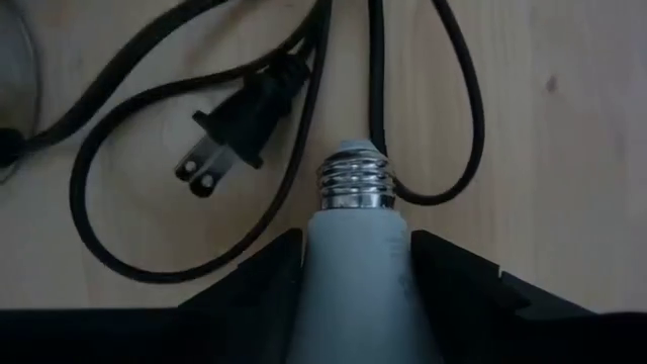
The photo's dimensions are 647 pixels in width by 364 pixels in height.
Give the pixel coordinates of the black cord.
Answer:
[478,121]

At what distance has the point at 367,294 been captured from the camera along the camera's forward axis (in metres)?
0.085

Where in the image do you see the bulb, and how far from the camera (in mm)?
(354, 254), 89 mm

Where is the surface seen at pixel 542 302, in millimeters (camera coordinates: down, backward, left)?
(22, -60, -40)

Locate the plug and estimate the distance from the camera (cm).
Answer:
(238, 125), 10.9 cm

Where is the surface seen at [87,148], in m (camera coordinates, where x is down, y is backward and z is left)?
(-0.012, -0.112, 0.081)

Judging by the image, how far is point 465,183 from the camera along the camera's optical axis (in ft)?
0.446

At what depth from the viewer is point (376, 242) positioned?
0.091m

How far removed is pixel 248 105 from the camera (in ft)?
0.361

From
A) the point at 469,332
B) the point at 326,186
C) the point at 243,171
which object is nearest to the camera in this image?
the point at 469,332

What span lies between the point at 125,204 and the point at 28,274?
42 millimetres

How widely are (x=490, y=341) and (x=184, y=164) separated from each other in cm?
10.6

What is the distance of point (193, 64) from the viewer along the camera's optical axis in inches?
4.59

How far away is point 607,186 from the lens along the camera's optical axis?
0.477ft

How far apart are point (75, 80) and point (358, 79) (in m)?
0.099

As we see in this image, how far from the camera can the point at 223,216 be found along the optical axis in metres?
0.124

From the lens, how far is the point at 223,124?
0.109m

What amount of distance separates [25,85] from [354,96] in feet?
0.368

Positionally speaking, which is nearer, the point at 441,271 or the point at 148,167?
the point at 441,271

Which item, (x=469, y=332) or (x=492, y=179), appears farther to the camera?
(x=492, y=179)
